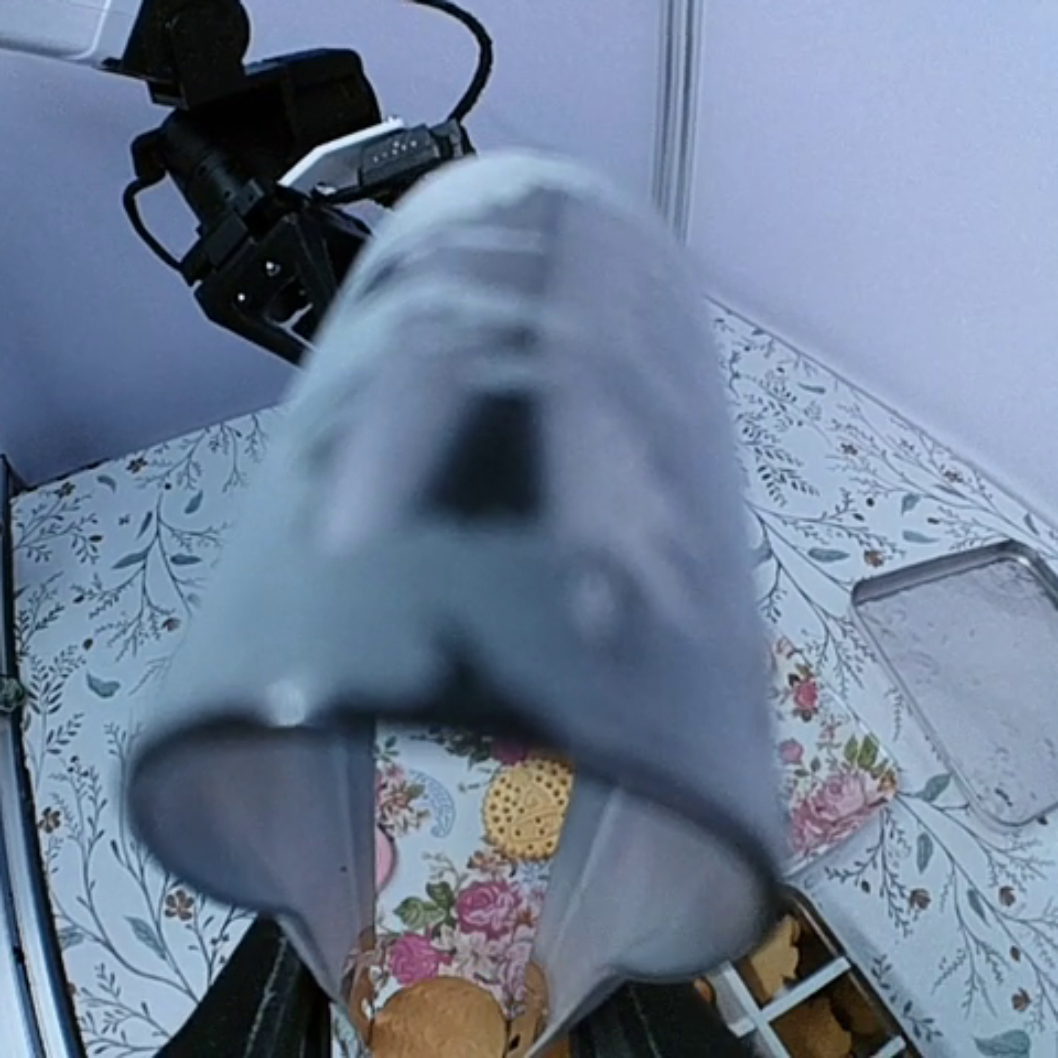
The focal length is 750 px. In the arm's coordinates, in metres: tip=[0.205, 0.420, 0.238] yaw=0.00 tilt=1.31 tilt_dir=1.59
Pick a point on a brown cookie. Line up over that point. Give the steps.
Brown cookie: pixel (527, 799)
Where the gripper would land: below the image
Gap right in the image ≈ 0.024 m
Gap up in the image ≈ 0.131 m
Image right, in the arm's axes = (cos(yaw), sin(yaw)) = (cos(0.00), sin(0.00)) = (1.000, 0.000)
Image up, in the arm's axes = (-sin(yaw), cos(yaw)) = (0.000, 1.000)
Move = gap right × image right + gap up × image up = 0.024 × (1.000, 0.000) + 0.131 × (0.000, 1.000) = (0.024, 0.131) m
Target = tip + move = (0.205, 0.420) + (0.024, 0.131) = (0.229, 0.551) m
Distance to move = √(0.024² + 0.131²) = 0.133 m
Already lined up (within 0.02 m)? 0.133 ≥ 0.02, so no
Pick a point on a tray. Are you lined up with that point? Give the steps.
Tray: pixel (1012, 682)
Where the gripper would land: below the image
Gap right in the image ≈ 0.331 m
Gap up in the image ≈ 0.171 m
Image right, in the arm's axes = (cos(yaw), sin(yaw)) = (cos(0.00), sin(0.00)) = (1.000, 0.000)
Image up, in the arm's axes = (-sin(yaw), cos(yaw)) = (0.000, 1.000)
Move = gap right × image right + gap up × image up = 0.331 × (1.000, 0.000) + 0.171 × (0.000, 1.000) = (0.331, 0.171) m
Target = tip + move = (0.205, 0.420) + (0.331, 0.171) = (0.536, 0.591) m
Distance to move = √(0.331² + 0.171²) = 0.373 m
Lined up (within 0.02 m)? 0.373 ≥ 0.02, so no
